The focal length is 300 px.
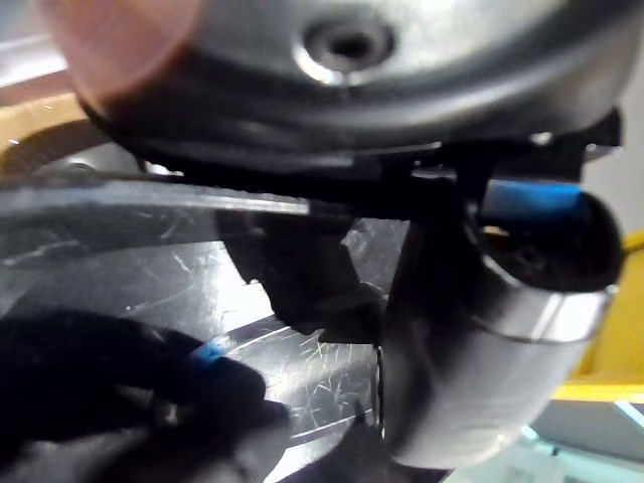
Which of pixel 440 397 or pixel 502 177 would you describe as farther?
pixel 440 397

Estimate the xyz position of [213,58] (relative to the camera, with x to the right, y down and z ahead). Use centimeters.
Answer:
(-1.8, -3.0, 4.6)

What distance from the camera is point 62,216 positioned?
8.1cm

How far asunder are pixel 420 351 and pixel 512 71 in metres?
0.057

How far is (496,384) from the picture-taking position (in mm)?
58

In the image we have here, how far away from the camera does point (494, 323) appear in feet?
0.170

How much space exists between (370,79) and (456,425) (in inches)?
3.04

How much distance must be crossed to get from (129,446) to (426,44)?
130 mm

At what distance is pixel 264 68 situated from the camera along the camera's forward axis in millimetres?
46

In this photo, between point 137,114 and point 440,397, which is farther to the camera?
point 440,397

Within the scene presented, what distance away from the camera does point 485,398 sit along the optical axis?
0.207 ft

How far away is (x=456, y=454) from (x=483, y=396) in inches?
1.03

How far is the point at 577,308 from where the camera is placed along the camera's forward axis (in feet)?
0.140

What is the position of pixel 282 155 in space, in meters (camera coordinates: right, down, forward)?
(-0.011, -0.020, 0.060)

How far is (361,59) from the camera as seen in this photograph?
44 mm

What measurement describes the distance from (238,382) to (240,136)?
8.8 centimetres

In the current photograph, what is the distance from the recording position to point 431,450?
3.21 inches

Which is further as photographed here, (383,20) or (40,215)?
(40,215)

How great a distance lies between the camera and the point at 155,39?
0.045 metres

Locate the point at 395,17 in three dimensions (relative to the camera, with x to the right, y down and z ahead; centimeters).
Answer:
(0.8, -3.2, 4.1)
